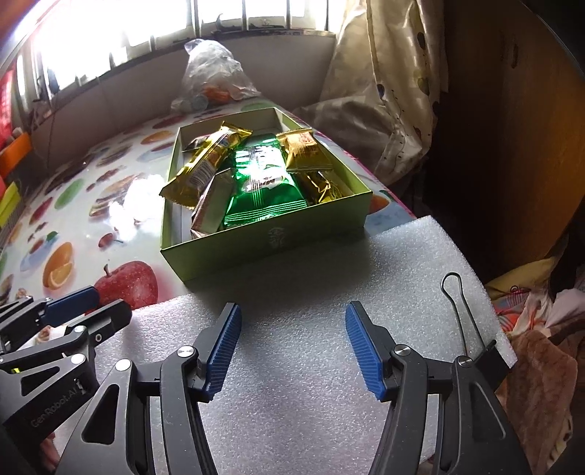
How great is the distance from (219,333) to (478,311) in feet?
0.544

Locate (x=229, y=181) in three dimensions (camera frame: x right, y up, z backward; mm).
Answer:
(-47, 51, -159)

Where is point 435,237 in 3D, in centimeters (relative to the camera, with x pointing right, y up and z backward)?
(11.5, 0.9, -15.3)

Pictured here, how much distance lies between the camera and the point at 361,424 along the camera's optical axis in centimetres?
8.5

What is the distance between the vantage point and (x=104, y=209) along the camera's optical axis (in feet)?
0.690

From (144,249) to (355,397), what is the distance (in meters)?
0.193

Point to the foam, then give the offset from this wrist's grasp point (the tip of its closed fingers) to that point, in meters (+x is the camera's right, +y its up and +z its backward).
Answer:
(311, 329), offset (0.010, -0.009, 0.009)

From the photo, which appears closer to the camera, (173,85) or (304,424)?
(304,424)

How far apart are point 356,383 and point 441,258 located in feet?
0.359

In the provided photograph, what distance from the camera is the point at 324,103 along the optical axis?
1.861 feet

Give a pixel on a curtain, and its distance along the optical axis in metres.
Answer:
[384,91], 0.434 metres

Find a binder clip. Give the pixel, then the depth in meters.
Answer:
[464,318], 0.113 meters

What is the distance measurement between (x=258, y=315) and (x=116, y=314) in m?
0.095

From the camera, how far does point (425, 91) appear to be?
1.305 feet

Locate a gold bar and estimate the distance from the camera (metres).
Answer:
[205, 164], 0.167 metres

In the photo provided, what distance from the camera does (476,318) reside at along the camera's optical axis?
112 mm

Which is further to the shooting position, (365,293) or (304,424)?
(365,293)

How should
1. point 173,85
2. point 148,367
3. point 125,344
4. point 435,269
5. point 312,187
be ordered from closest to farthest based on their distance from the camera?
point 148,367 < point 125,344 < point 435,269 < point 312,187 < point 173,85

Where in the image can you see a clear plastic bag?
[212,80]

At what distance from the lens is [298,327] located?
12.1cm

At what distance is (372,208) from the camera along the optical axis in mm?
188

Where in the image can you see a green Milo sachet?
[263, 183]

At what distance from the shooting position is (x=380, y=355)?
0.231ft
